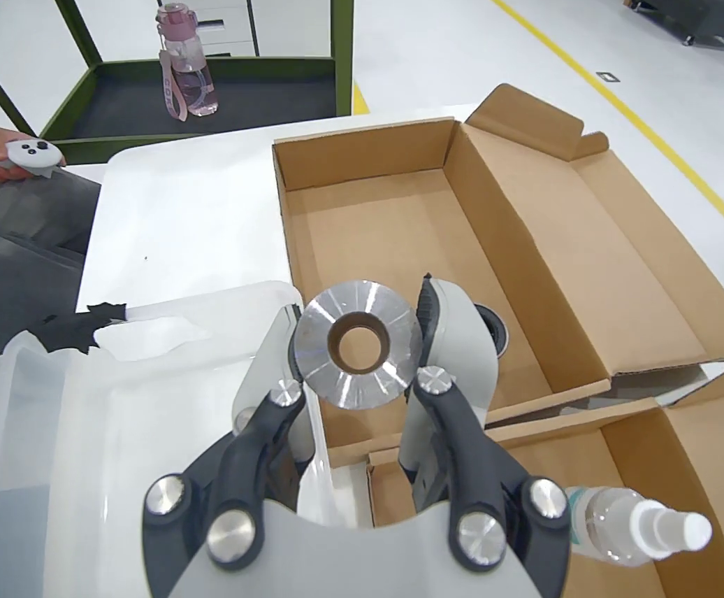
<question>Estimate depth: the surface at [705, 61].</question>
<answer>200.3 cm.</answer>
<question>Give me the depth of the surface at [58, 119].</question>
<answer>71.4 cm.</answer>
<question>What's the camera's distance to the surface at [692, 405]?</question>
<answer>22.7 cm.</answer>
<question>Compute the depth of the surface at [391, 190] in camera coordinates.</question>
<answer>40.7 cm.</answer>
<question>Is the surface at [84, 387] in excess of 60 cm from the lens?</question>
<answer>No.</answer>
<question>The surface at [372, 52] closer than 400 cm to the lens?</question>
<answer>Yes.</answer>
